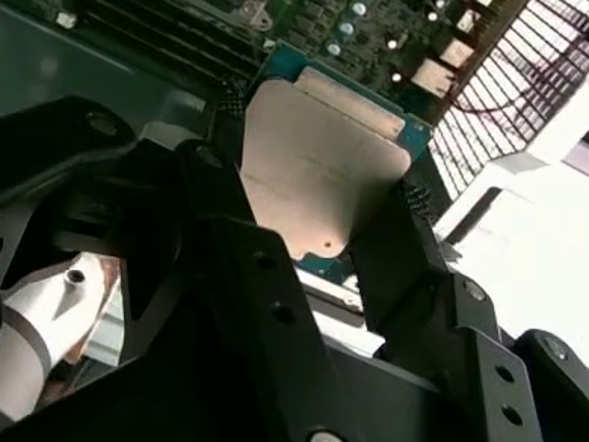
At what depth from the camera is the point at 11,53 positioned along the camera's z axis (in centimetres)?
31.8

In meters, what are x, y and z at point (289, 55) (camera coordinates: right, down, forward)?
(-0.001, -0.037, 0.134)

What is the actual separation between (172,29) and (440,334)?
0.307 meters

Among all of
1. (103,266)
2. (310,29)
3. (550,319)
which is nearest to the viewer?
(310,29)

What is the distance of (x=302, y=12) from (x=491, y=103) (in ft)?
0.413

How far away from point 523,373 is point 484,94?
255 millimetres

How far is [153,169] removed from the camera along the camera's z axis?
10.7 centimetres

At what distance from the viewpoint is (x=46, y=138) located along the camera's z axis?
9.2 centimetres

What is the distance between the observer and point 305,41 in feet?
1.211

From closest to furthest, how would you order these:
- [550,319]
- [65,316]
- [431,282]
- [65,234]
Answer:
[65,234] < [431,282] < [65,316] < [550,319]

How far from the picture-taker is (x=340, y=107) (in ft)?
0.457

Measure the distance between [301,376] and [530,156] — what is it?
21.0cm

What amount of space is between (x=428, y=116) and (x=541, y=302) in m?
0.239

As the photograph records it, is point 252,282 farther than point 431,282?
No

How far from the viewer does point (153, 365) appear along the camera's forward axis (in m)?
0.072

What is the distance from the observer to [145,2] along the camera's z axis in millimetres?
354

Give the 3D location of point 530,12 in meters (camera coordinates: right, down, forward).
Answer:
(0.125, -0.110, 0.319)

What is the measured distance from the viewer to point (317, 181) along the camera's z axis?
0.489 ft

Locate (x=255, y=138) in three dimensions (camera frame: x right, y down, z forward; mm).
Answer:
(-9, -20, 142)

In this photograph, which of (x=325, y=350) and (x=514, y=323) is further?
(x=514, y=323)

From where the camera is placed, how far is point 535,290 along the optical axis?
518 millimetres

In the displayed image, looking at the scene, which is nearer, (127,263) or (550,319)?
(127,263)

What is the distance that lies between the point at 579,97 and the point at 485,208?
0.068 m
